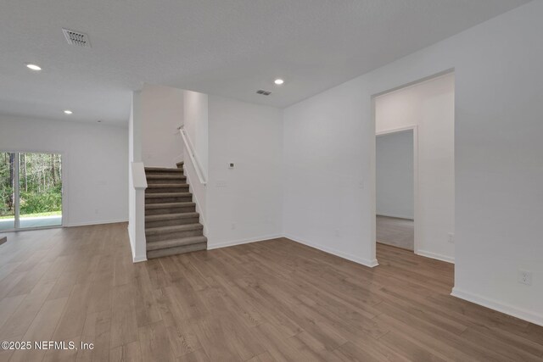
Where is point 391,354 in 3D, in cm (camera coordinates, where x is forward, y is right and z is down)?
(169, 86, 124)

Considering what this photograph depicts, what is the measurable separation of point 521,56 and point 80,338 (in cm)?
451

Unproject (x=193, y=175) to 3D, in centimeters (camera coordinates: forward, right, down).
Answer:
(512, -168, -13)

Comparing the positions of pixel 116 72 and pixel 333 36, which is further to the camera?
pixel 116 72

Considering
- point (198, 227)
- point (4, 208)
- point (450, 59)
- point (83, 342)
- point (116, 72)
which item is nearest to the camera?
point (83, 342)

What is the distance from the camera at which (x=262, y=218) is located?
16.2ft

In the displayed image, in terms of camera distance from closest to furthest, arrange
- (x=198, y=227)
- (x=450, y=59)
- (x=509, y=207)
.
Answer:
(x=509, y=207), (x=450, y=59), (x=198, y=227)

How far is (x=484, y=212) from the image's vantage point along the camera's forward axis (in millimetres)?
2359

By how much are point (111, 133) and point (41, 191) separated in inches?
86.0

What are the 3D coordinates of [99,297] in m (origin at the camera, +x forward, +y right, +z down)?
(2.57, -1.86, 1.26)

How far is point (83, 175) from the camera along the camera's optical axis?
643cm

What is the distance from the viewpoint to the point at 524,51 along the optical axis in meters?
2.14

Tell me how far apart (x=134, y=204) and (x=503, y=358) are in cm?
453

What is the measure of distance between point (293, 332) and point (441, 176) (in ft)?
10.8

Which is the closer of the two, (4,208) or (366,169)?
(366,169)

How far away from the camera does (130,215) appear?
4.89 metres

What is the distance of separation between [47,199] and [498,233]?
28.8 ft

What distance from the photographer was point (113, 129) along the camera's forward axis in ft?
22.4

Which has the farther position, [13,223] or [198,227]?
[13,223]

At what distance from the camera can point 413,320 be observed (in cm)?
210

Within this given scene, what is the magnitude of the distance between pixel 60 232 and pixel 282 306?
5.96 meters

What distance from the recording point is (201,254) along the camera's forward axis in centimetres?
402

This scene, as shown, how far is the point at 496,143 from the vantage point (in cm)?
230
